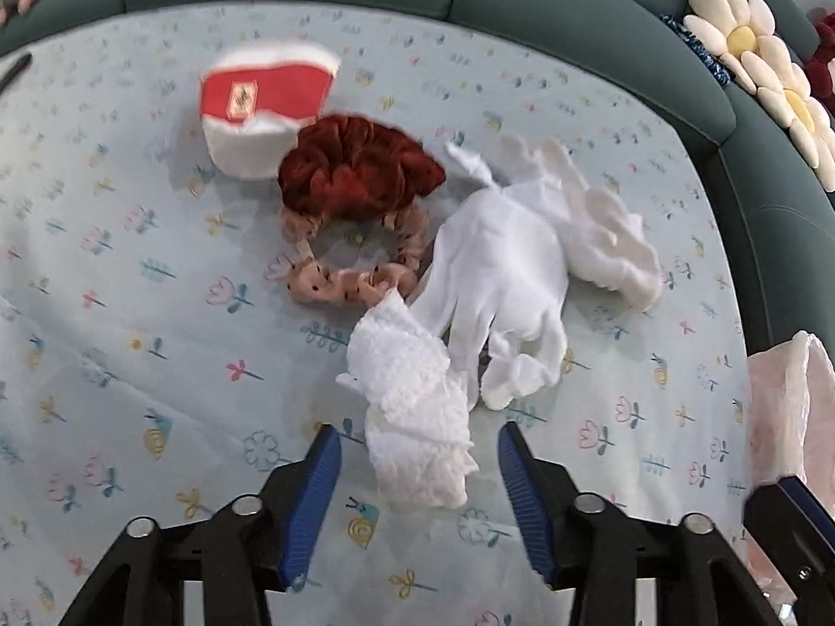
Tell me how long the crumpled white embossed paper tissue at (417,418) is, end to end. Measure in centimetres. Looks like 8.2 cm.
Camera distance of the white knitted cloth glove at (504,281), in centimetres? Around 16.3 cm.
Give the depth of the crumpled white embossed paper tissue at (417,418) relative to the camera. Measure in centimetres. It's about 13.3 cm away.
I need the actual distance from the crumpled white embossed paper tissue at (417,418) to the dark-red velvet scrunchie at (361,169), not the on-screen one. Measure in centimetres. approx 10.3 cm
